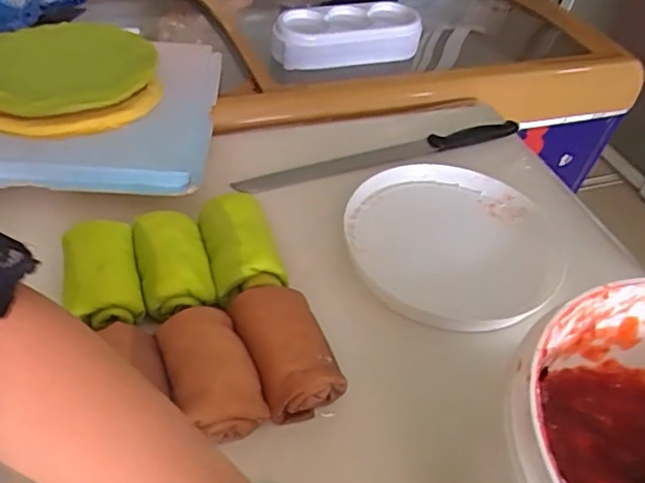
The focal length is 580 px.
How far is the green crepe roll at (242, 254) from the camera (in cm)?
52.9
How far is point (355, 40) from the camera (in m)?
0.777
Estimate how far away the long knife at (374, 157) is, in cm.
67.1
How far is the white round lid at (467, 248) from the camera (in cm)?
58.3
